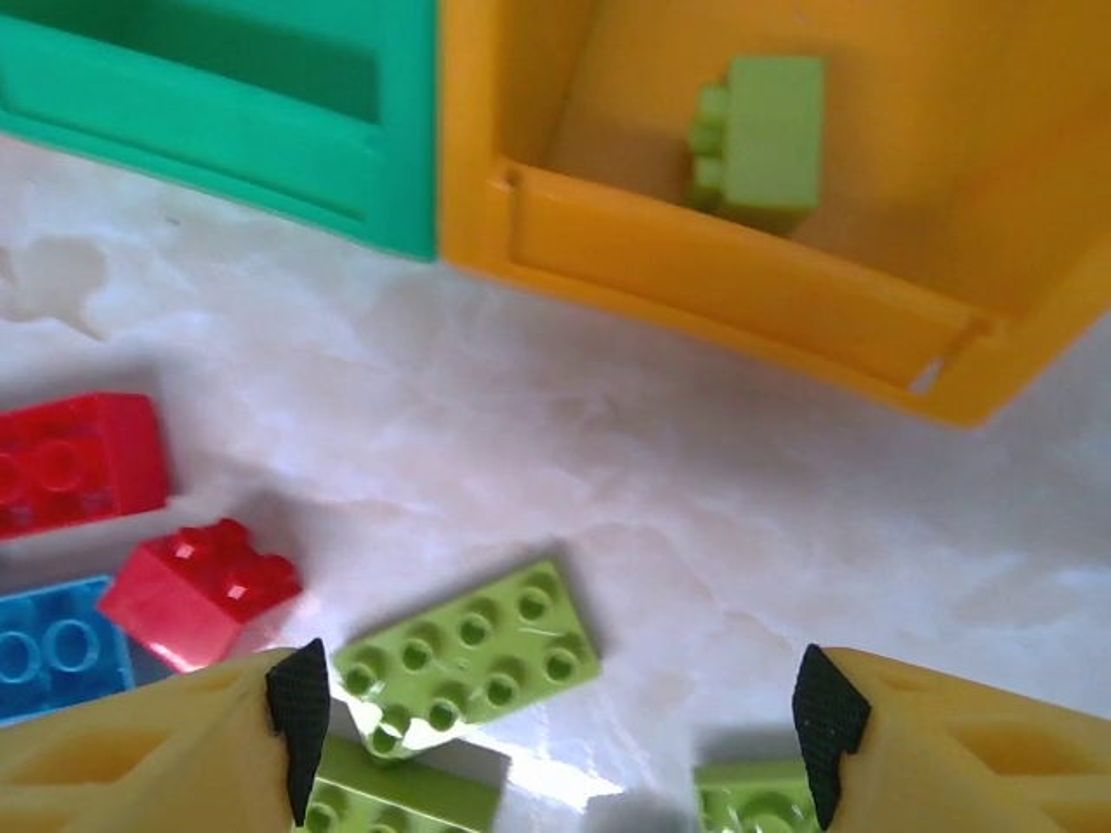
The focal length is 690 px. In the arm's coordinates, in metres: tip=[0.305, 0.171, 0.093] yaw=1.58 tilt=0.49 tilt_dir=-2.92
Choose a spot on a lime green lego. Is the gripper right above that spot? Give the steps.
Lime green lego: pixel (507, 646)
Spot straight below the gripper: (595, 569)
Gap right in the picture ≈ -0.022 m
Gap up in the picture ≈ -0.017 m
Picture right, in the arm's axes = (cos(yaw), sin(yaw)) = (cos(1.58), sin(1.58)) = (-0.009, 1.000)
Picture up, in the arm's axes = (-sin(yaw), cos(yaw)) = (-1.000, -0.009)
Move = gap right * picture right + gap up * picture up = -0.022 * (-0.009, 1.000) + (-0.017) * (-1.000, -0.009) = (0.017, -0.022) m
Goal = tip + move = (0.305, 0.171) + (0.017, -0.022) = (0.322, 0.149) m
Length of the move = sqrt(0.017^2 + (-0.022)^2) = 0.028 m
Lined up (within 0.02 m)? 0.028 >= 0.02, so no
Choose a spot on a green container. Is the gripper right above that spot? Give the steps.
Green container: pixel (290, 108)
Spot straight below the gripper: (595, 569)
Gap right in the picture ≈ -0.059 m
Gap up in the picture ≈ 0.102 m
Picture right, in the arm's axes = (cos(yaw), sin(yaw)) = (cos(1.58), sin(1.58)) = (-0.009, 1.000)
Picture up, in the arm's axes = (-sin(yaw), cos(yaw)) = (-1.000, -0.009)
Move = gap right * picture right + gap up * picture up = -0.059 * (-0.009, 1.000) + 0.102 * (-1.000, -0.009) = (-0.101, -0.060) m
Goal = tip + move = (0.305, 0.171) + (-0.101, -0.060) = (0.204, 0.111) m
Length of the move = sqrt((-0.101)^2 + (-0.060)^2) = 0.117 m
Lined up (within 0.02 m)? 0.117 >= 0.02, so no
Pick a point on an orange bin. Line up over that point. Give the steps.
Orange bin: pixel (946, 268)
Spot straight below the gripper: (595, 569)
Gap right in the picture ≈ 0.082 m
Gap up in the picture ≈ 0.072 m
Picture right, in the arm's axes = (cos(yaw), sin(yaw)) = (cos(1.58), sin(1.58)) = (-0.009, 1.000)
Picture up, in the arm's axes = (-sin(yaw), cos(yaw)) = (-1.000, -0.009)
Move = gap right * picture right + gap up * picture up = 0.082 * (-0.009, 1.000) + 0.072 * (-1.000, -0.009) = (-0.073, 0.081) m
Goal = tip + move = (0.305, 0.171) + (-0.073, 0.081) = (0.232, 0.252) m
Length of the move = sqrt((-0.073)^2 + 0.081^2) = 0.109 m
Already lined up (within 0.02 m)? 0.109 >= 0.02, so no
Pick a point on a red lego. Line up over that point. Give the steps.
Red lego: pixel (186, 594)
Spot straight below the gripper: (595, 569)
Gap right in the picture ≈ -0.092 m
Gap up in the picture ≈ -0.001 m
Picture right, in the arm's axes = (cos(yaw), sin(yaw)) = (cos(1.58), sin(1.58)) = (-0.009, 1.000)
Picture up, in the arm's axes = (-sin(yaw), cos(yaw)) = (-1.000, -0.009)
Move = gap right * picture right + gap up * picture up = -0.092 * (-0.009, 1.000) + (-0.001) * (-1.000, -0.009) = (0.002, -0.092) m
Goal = tip + move = (0.305, 0.171) + (0.002, -0.092) = (0.307, 0.079) m
Length of the move = sqrt(0.002^2 + (-0.092)^2) = 0.092 m
Already lined up (within 0.02 m)? 0.092 >= 0.02, so no
